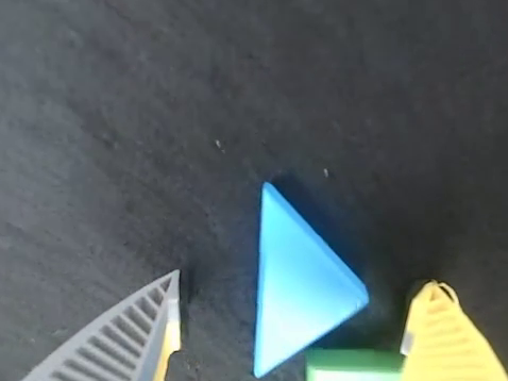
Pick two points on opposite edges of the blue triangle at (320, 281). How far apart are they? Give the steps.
True size: about 2.2 cm
Edges: (257, 279), (364, 284)
Size in pixels = sqrt((364 - 257)^2 + (284 - 279)^2) = 107 px
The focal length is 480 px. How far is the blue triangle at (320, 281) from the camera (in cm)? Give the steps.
Depth = focal length * true size / size in pixels = 480 * 2.2 / 107 = 9.9 cm
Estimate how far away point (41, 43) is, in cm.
9.2
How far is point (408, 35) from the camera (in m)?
0.08
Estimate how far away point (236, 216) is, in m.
0.10
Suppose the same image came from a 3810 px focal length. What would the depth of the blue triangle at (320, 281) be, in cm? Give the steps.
Depth = focal length * true size / size in pixels = 3810 * 2.2 / 107 = 78.3 cm
